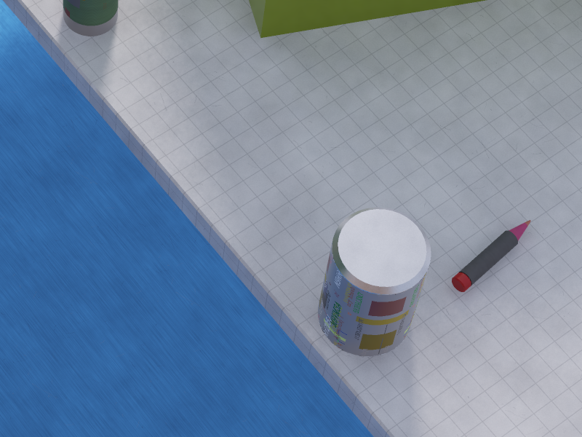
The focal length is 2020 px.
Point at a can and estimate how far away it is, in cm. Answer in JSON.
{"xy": [373, 281], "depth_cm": 147.7}
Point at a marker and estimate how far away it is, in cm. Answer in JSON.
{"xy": [488, 258], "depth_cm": 160.8}
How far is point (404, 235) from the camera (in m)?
1.500
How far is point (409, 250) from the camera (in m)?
1.494
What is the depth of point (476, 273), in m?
1.601
